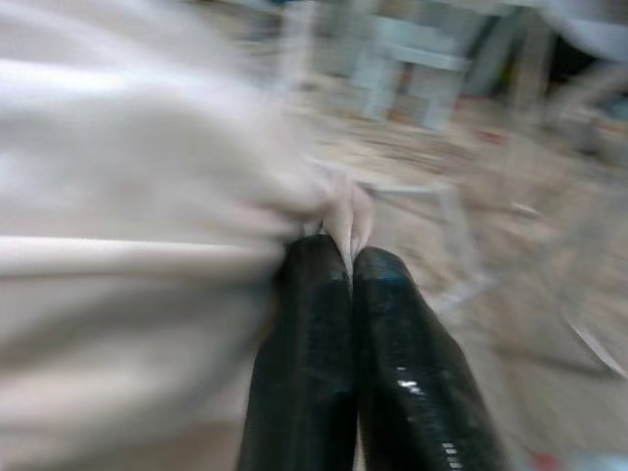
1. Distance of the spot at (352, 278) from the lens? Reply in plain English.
Its depth is about 7.6 cm.
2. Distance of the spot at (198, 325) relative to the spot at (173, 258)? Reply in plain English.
Best guess: 1.4 cm.
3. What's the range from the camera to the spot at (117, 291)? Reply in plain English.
It's roughly 6.9 cm from the lens.
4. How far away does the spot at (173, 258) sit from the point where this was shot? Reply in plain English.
Its depth is about 7.2 cm.
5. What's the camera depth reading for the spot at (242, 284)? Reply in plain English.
Somewhere near 7.7 cm.
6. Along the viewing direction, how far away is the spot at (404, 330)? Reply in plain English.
Estimated at 6.2 cm.
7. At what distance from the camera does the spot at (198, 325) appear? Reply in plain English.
Estimated at 7.5 cm.
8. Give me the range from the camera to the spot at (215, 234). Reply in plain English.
7.6 cm or so.
